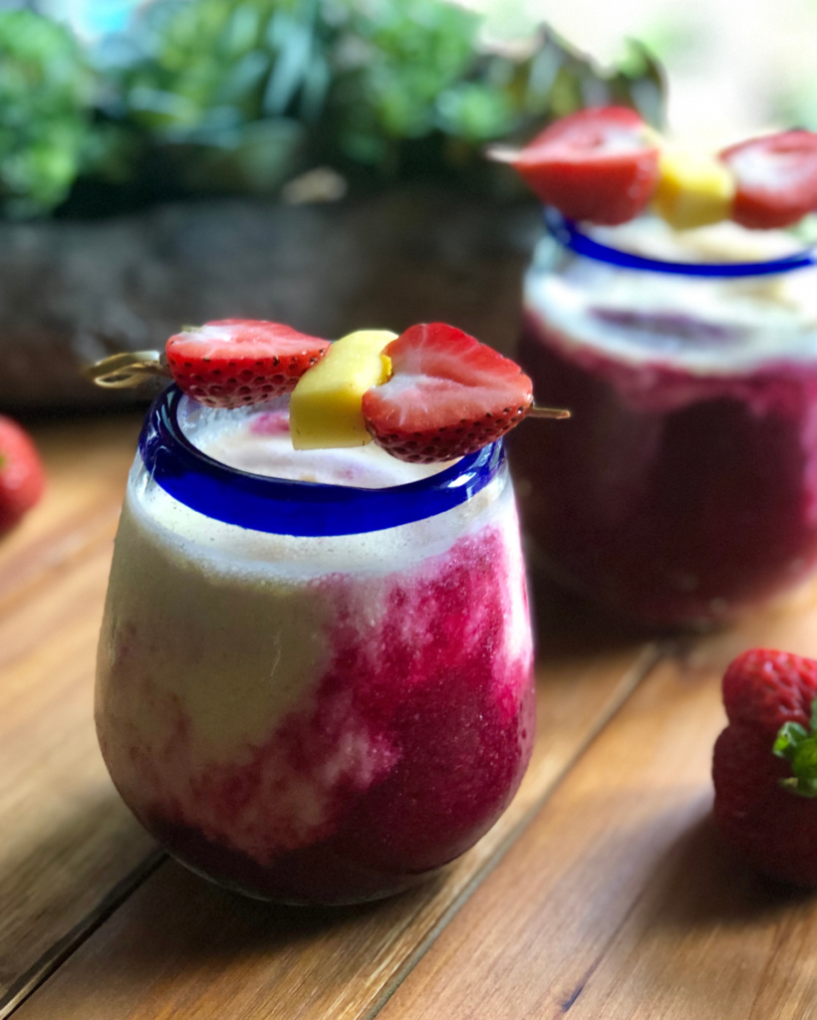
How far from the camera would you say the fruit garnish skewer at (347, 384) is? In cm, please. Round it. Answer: 38 cm
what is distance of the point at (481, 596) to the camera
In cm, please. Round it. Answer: 40 cm
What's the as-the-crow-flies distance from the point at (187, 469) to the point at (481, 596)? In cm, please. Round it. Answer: 7 cm
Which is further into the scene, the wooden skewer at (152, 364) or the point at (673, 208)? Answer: The point at (673, 208)
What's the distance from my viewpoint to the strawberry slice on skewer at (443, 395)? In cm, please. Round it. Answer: 38 cm
